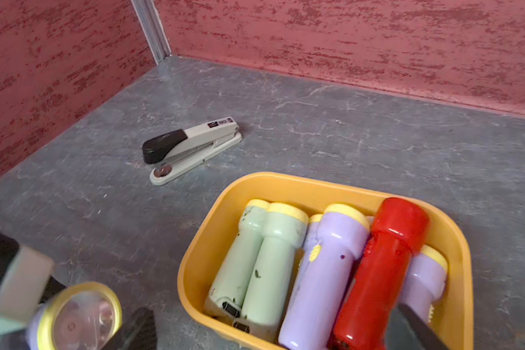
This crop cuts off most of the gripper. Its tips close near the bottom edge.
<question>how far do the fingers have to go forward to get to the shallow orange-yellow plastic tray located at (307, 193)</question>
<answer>24.5 cm</answer>
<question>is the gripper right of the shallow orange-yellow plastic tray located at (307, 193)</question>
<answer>no</answer>
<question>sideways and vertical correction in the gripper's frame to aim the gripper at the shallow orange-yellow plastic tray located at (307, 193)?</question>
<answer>right: 4.3 cm / down: 12.9 cm</answer>
